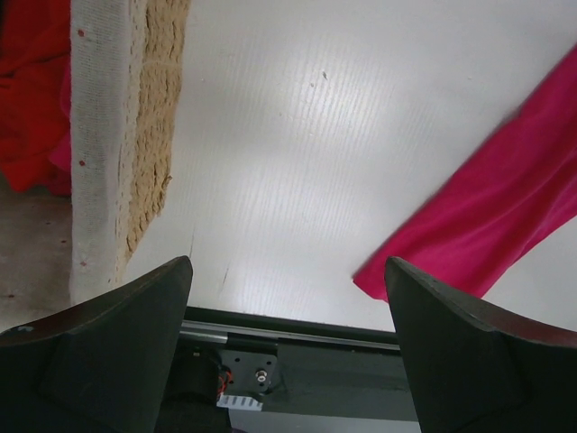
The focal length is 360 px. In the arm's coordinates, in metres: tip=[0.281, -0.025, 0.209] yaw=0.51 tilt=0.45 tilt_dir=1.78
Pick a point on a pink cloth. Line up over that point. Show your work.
Pink cloth: at (511, 194)
Going straight down, the gripper lands at: (259, 147)
Error right in the picture ≈ 0.251 m
Error up in the picture ≈ -0.051 m
Picture right, in the arm's axes = (cos(yaw), sin(yaw)) = (cos(0.51), sin(0.51)) = (0.873, 0.488)
Picture up, in the arm's axes = (-sin(yaw), cos(yaw)) = (-0.488, 0.873)
Move = error right × picture right + error up × picture up = 0.251 × (0.873, 0.488) + (-0.051) × (-0.488, 0.873) = (0.244, 0.078) m
New position = tip + move = (0.281, -0.025) + (0.244, 0.078) = (0.525, 0.053) m
Length of the move = √(0.244² + 0.078²) = 0.256 m
Lined up before moving (within 0.02 m)? 0.256 ≥ 0.02, so no
